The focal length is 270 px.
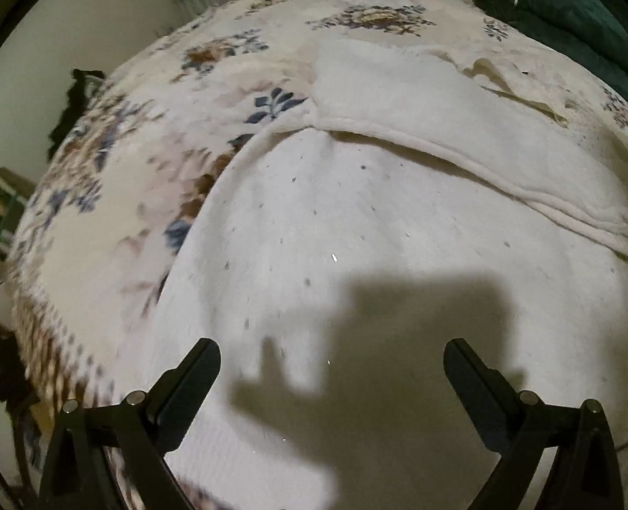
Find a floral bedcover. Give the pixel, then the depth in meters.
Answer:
(159, 147), 0.269 meters

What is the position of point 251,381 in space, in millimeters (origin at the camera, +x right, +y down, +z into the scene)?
(-36, 72, 139)

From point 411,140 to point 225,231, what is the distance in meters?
0.145

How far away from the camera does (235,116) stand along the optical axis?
0.271m

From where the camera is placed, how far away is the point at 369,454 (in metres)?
0.112

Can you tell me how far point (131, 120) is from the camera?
31.1 centimetres

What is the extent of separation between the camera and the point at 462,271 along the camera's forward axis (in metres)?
0.145

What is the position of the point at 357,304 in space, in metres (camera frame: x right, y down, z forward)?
(0.024, 0.028, 0.150)

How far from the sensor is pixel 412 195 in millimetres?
171

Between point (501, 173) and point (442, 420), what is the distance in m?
0.159

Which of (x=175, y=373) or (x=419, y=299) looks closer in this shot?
(x=175, y=373)

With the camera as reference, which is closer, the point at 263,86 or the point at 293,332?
the point at 293,332

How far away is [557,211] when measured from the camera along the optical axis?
5.07 inches

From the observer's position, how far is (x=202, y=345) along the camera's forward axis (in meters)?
0.093

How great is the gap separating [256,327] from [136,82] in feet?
1.927

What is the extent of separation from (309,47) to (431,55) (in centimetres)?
19.0

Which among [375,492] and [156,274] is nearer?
[375,492]

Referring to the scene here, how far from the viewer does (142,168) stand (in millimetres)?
262
